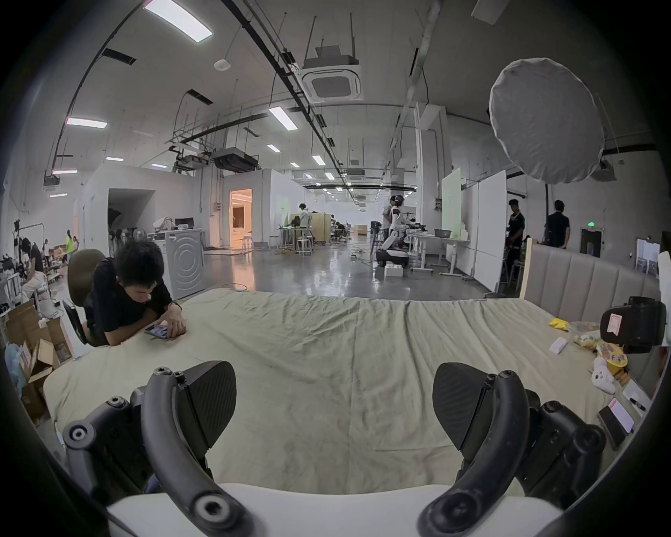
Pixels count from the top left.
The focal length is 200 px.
Q: How far away does the surface at [202, 275] sit from the point where this was shot?
A: around 2.33 m
Q: From where the camera is, is the surface at [201, 181] the more distant one compared to the surface at [391, 365]? True or false?
A: true
Q: So how far away from us is the surface at [404, 393] in this picture?
A: around 0.38 m
Q: What's the camera's distance to the surface at [271, 145]?
A: around 6.38 m
Q: Distance of the surface at [404, 393] relative to the surface at [202, 275]?
A: around 2.77 m
